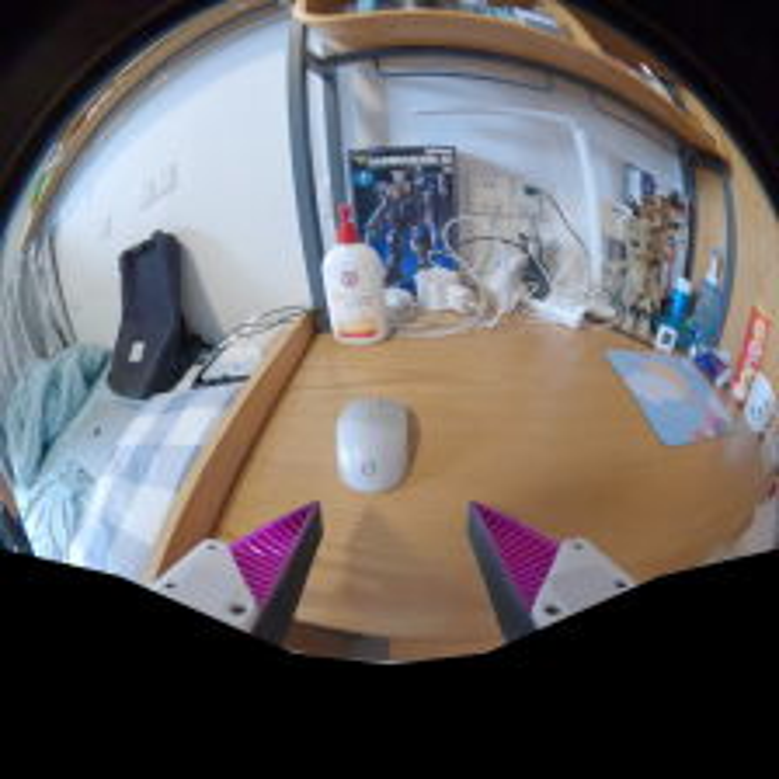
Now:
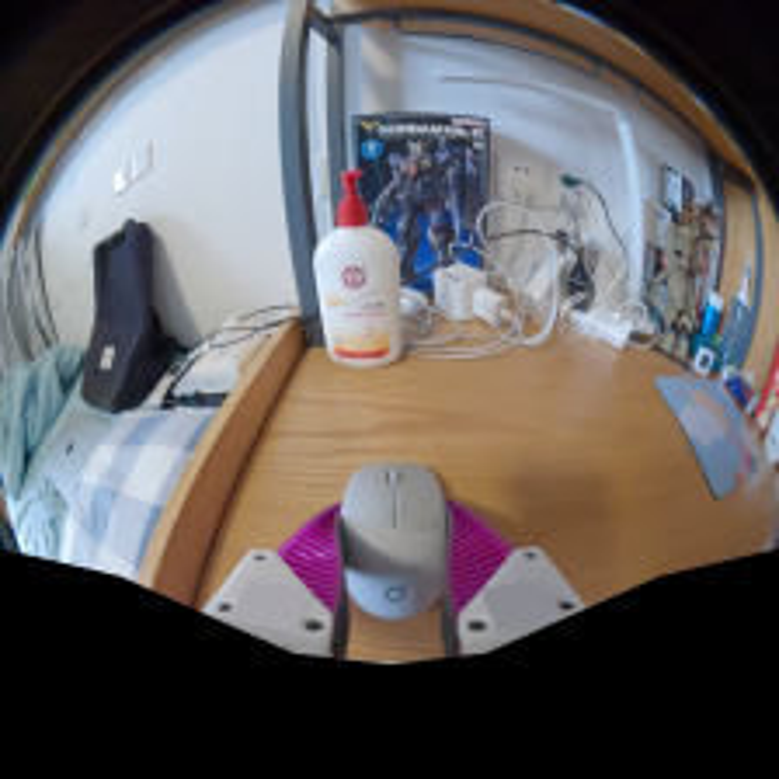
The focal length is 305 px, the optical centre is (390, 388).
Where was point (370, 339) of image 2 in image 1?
[363, 323]
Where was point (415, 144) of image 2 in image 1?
[397, 173]
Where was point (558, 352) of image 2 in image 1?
[514, 332]
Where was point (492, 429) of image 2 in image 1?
[449, 381]
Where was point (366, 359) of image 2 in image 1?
[361, 338]
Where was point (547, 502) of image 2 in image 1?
[486, 426]
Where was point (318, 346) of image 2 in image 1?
[326, 332]
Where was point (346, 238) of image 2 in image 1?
[343, 251]
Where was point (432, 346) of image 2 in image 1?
[412, 329]
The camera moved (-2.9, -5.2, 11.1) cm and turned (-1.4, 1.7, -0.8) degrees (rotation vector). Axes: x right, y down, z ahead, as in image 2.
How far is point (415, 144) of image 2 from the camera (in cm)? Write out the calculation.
In image 1: (397, 173)
Lens distortion: too large to triangulate
Depth: about 31.3 cm
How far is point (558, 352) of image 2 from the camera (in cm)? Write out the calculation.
In image 1: (514, 332)
Lens distortion: too large to triangulate
Depth: about 34.7 cm
